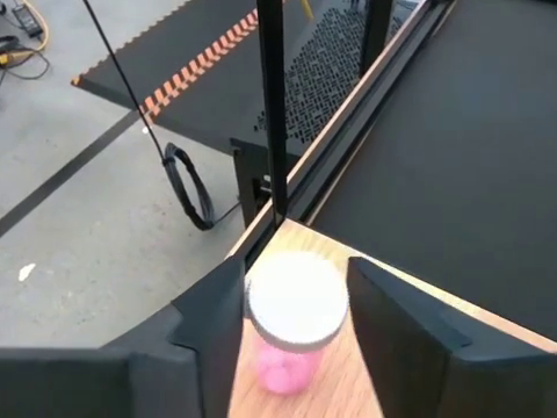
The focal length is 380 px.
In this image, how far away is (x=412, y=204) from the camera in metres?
0.243

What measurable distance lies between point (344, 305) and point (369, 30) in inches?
16.21

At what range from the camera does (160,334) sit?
2.43 inches

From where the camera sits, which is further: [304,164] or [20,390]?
[304,164]

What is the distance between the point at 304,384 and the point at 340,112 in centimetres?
19.4

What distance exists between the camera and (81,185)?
1361 millimetres

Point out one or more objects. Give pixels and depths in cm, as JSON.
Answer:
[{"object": "pink bottle", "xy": [291, 319], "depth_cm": 9.1}]

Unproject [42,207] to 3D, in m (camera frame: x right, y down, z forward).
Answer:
(-0.851, -0.007, 1.306)

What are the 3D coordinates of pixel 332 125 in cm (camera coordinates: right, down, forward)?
(3.7, -5.7, 26.3)

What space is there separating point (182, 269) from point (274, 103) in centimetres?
108.7

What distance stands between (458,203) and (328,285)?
0.180 meters

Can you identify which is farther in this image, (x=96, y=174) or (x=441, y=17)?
(x=96, y=174)

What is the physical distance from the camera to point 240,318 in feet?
0.310

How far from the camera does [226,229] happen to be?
1.236 m

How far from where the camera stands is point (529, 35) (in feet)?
1.171

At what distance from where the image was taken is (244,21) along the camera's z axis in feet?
6.500

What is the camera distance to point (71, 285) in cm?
112.8

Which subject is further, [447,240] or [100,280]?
[100,280]
